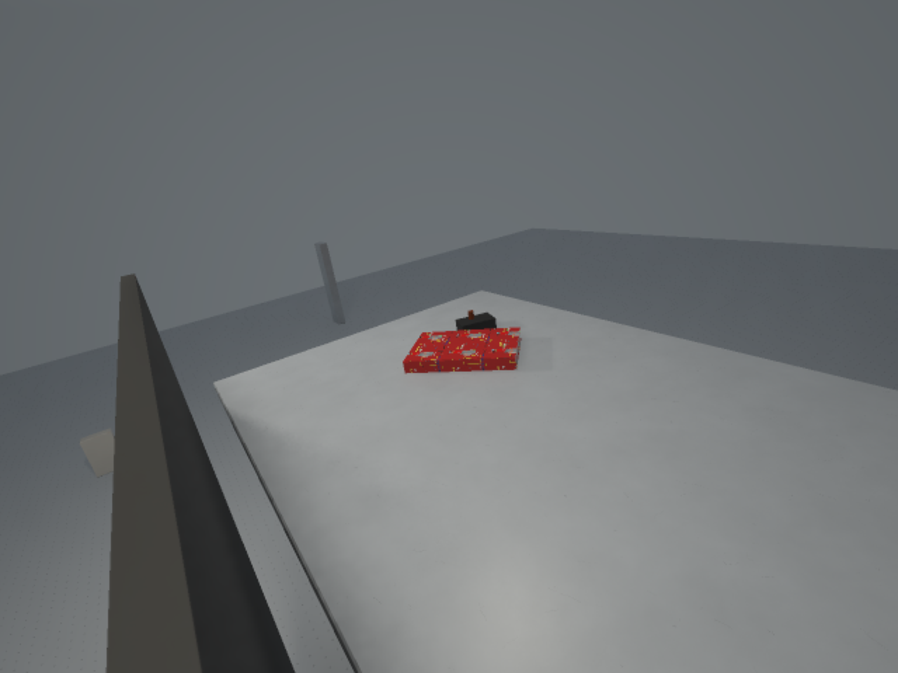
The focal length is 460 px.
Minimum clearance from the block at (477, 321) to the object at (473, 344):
0.017 meters
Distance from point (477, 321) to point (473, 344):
0.104 meters
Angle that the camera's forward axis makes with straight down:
69 degrees
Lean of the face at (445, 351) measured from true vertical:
90 degrees
